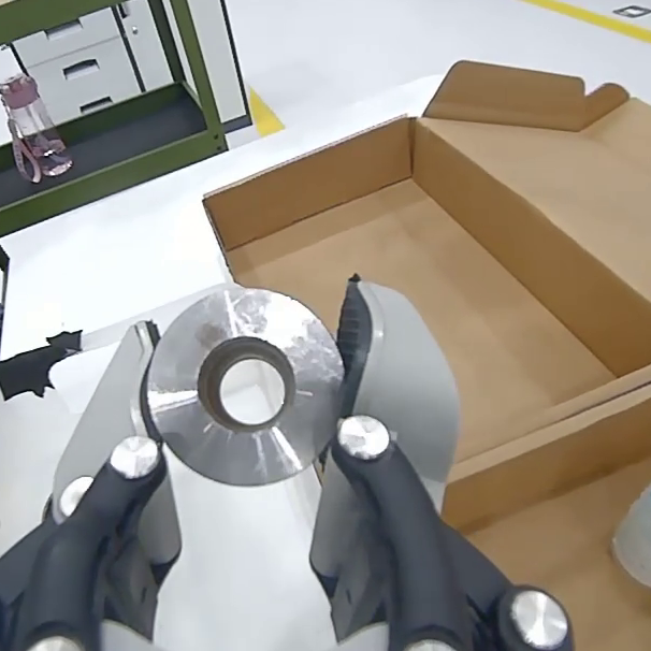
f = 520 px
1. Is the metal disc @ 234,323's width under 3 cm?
nope
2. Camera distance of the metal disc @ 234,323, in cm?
11.3 cm
